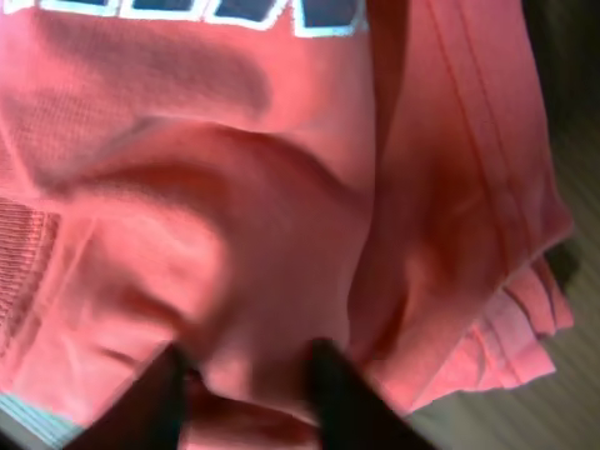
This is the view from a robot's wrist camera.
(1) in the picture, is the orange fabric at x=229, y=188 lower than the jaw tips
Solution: no
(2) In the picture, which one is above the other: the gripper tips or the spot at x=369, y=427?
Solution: the gripper tips
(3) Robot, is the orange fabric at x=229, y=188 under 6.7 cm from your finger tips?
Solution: yes
